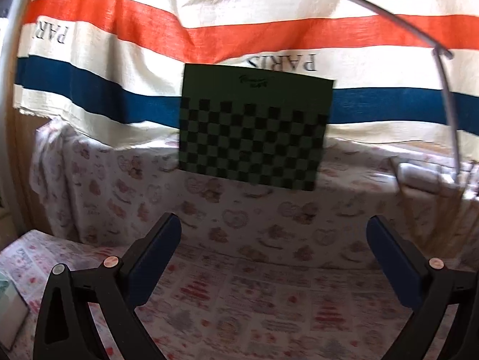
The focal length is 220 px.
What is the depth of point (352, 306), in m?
0.236
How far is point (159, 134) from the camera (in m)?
0.335
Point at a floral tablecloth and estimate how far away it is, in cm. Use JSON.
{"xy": [255, 298], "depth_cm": 24.2}
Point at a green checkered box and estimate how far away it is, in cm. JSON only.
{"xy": [252, 126], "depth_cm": 24.3}
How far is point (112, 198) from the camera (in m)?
0.311
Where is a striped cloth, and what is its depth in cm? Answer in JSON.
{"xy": [237, 30], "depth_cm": 28.6}
